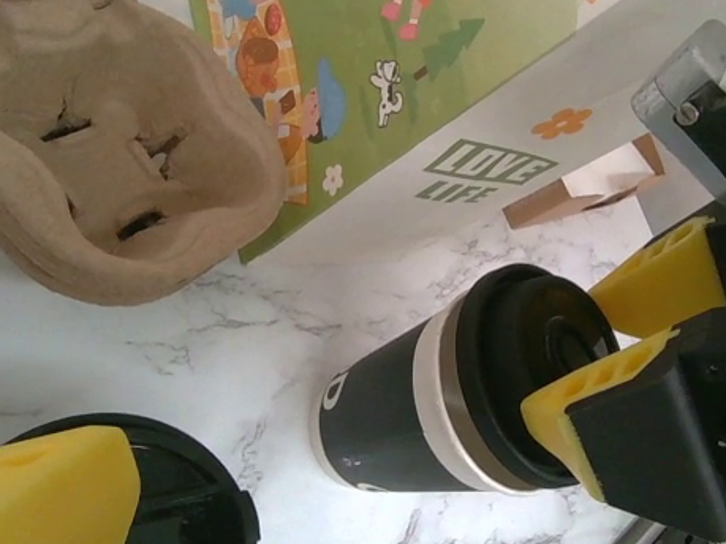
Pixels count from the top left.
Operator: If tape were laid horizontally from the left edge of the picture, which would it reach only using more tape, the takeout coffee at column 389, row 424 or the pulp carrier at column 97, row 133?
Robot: The takeout coffee
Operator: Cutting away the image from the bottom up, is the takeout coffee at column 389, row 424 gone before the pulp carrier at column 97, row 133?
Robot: Yes
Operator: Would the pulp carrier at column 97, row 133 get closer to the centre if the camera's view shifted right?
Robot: No
